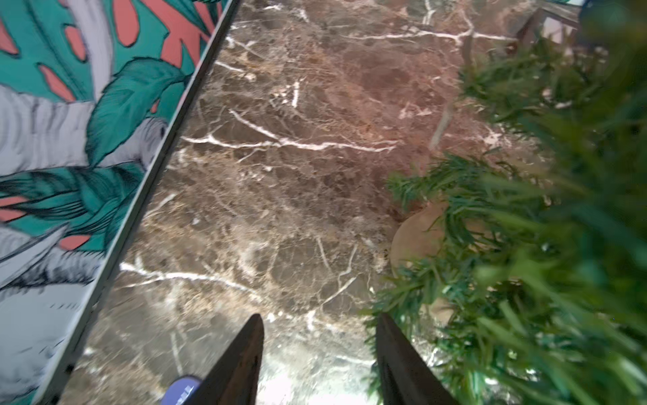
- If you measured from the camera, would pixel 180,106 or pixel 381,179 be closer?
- Pixel 381,179.
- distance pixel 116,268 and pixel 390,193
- I'd say 334 millimetres.
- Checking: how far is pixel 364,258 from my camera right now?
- The depth is 259 millimetres.
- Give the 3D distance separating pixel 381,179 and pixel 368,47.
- Around 193 millimetres, point to point.
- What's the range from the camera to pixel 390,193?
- Depth: 277 millimetres.
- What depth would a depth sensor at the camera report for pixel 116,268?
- It's about 264 millimetres away.
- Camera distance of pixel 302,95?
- Looks like 316 millimetres.
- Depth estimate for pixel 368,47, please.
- The depth is 334 millimetres.
